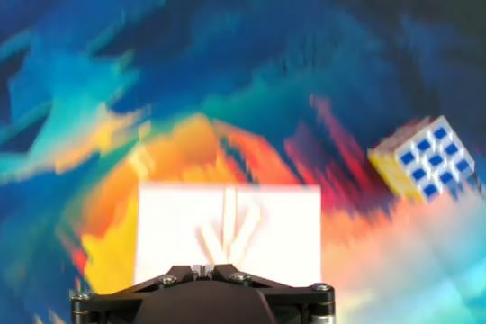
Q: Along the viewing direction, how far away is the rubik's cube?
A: 37.3 cm, roughly.
